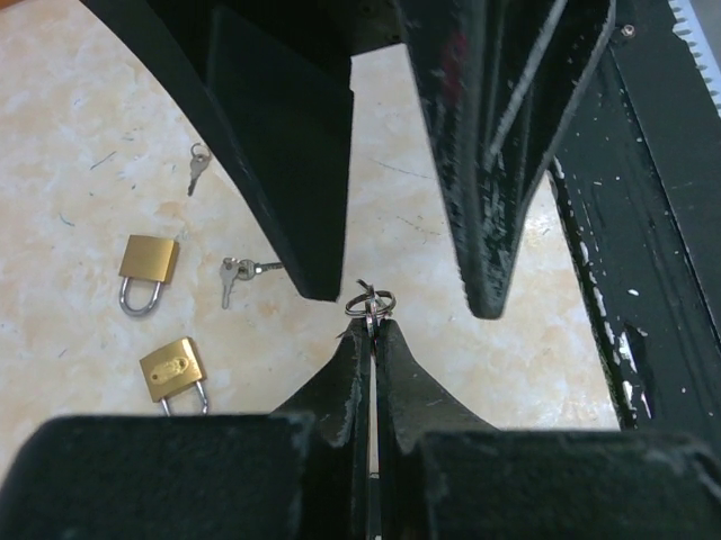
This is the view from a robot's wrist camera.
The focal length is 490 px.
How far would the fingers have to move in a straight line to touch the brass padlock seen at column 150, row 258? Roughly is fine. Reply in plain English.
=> 25 centimetres away.
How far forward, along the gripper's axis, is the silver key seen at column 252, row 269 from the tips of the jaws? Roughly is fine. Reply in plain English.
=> Still 14 centimetres.
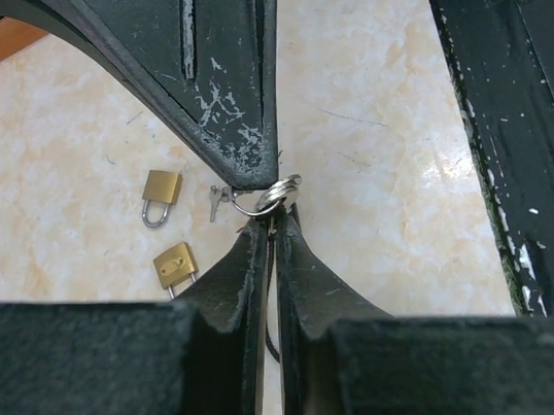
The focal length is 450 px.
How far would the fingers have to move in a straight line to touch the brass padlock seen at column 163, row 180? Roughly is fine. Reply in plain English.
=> 32 centimetres away.
